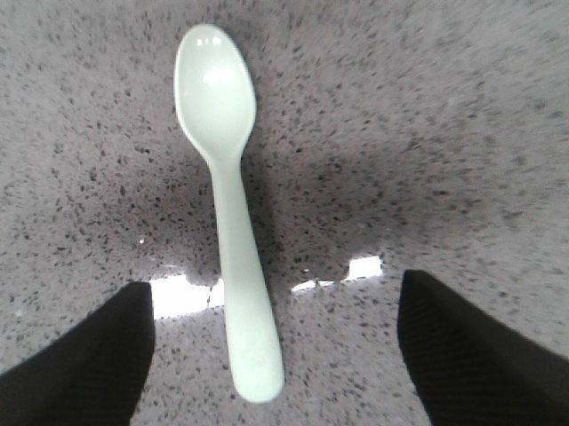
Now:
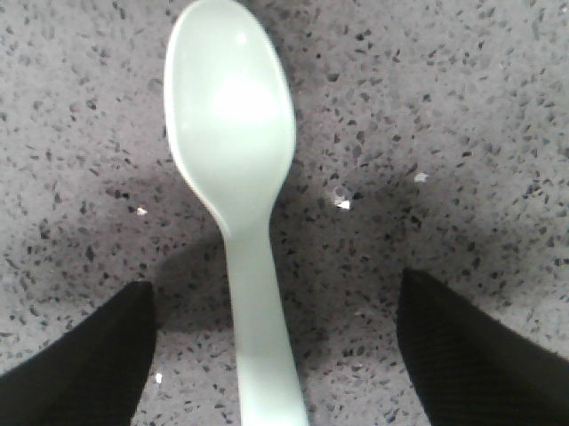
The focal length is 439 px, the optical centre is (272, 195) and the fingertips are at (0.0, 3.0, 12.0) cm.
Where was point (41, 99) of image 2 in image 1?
[96, 90]
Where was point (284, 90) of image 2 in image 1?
[247, 78]
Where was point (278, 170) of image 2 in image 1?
[245, 127]
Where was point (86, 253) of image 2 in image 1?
[120, 190]
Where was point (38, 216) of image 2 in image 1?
[89, 165]
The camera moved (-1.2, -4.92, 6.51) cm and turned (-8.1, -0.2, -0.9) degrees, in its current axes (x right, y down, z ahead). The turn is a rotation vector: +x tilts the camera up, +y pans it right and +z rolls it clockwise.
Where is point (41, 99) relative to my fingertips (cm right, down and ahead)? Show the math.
In image 1: (96, 90)
Lens distortion: small
Without the rotation = (96, 90) rotated by (8.1, 0.2, 0.9) degrees = (92, 19)
Shift in y = 19 − 99 = -80 px
Pixels from centre = 19 − 195 = -176 px
Depth = (focal length × move down − pixels from centre × move ahead) / shift = (439 × (-4.92) − (-176) × 6.51) / (-80) = (-2159.88 − (-1145.76)) / (-80) = -1014.12 / (-80) = 12.7 cm
Right of the camera = (x − centre x) × depth / focal length = (41 − 272) × 12.7 / 439 = -6.7 cm
Down from the camera = (y − centre y) × depth / focal length = (99 − 195) × 12.7 / 439 = -2.8 cm
From the fingertips = (right, down, depth) − fingertips = (-6.7, -2.8, 12.7) − (0.0, 3.0, 12.0) = (-6.7, -5.8, 0.7) cm
Between the fingers? no
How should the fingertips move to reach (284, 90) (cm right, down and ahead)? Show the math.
In image 1: (247, 78)
Lens distortion: small
Without the rotation = (247, 78) rotated by (8.1, 0.2, 0.9) degrees = (250, 8)
Shift in y = 8 − 90 = -82 px
Pixels from centre = 8 − 195 = -187 px
Depth = (focal length × move down − pixels from centre × move ahead) / shift = (439 × (-4.92) − (-187) × 6.51) / (-82) = (-2159.88 − (-1217.37)) / (-82) = -942.51 / (-82) = 11.5 cm
Right of the camera = (x − centre x) × depth / focal length = (284 − 272) × 11.5 / 439 = 0.3 cm
Down from the camera = (y − centre y) × depth / focal length = (90 − 195) × 11.5 / 439 = -2.8 cm
From the fingertips = (right, down, depth) − fingertips = (0.3, -2.8, 11.5) − (0.0, 3.0, 12.0) = (0.3, -5.8, -0.5) cm
Between the fingers? no
